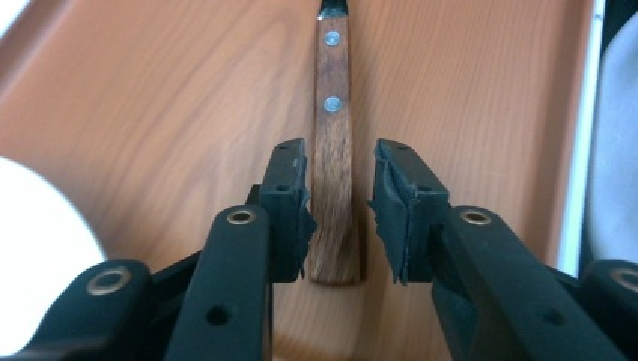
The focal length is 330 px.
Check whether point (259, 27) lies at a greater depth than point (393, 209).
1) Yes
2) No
1
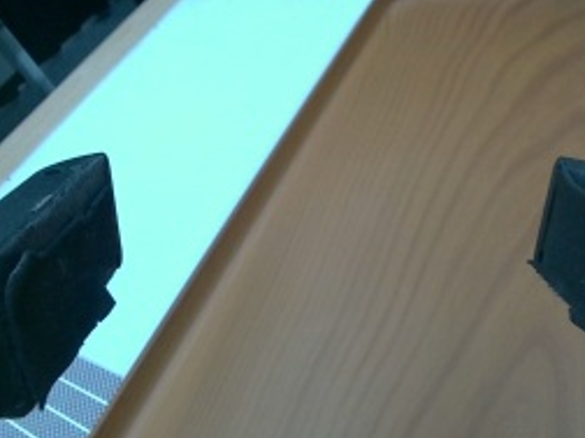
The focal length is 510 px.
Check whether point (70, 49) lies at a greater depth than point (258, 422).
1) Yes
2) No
1
